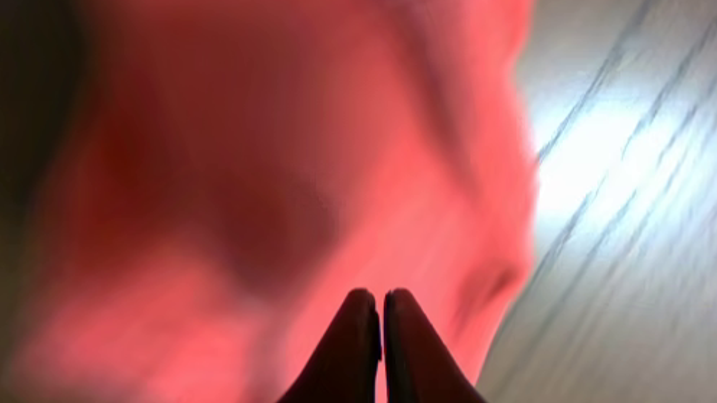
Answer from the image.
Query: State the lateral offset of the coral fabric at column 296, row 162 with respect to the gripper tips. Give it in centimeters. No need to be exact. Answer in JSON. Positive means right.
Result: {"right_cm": -2}
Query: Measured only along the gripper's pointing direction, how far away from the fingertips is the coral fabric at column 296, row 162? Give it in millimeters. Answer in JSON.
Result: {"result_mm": 33}
